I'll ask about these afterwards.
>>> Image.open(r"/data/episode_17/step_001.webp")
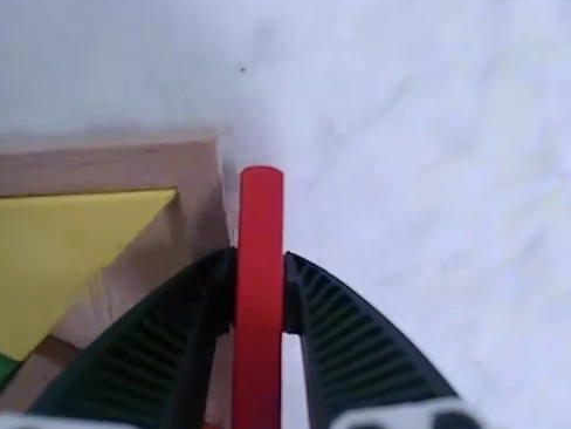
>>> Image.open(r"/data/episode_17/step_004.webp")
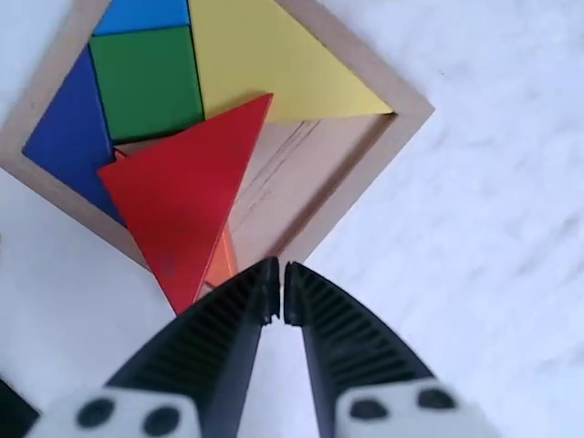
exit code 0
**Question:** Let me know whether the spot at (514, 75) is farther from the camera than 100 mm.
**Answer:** yes

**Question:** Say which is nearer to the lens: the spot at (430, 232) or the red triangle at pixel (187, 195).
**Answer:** the red triangle at pixel (187, 195)

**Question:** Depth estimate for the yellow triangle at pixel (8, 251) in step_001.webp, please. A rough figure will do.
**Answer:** 119 mm

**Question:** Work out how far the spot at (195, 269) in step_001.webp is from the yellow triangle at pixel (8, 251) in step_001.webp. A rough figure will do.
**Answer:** 42 mm

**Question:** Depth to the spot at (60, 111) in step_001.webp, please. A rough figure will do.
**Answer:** 112 mm

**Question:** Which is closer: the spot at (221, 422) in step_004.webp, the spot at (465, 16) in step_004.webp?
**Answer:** the spot at (221, 422) in step_004.webp

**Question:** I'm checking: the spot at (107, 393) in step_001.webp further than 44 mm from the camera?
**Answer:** yes

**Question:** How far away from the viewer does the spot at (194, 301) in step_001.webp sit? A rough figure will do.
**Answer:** 111 mm

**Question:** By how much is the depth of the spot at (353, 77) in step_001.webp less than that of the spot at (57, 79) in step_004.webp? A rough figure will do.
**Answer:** 40 mm

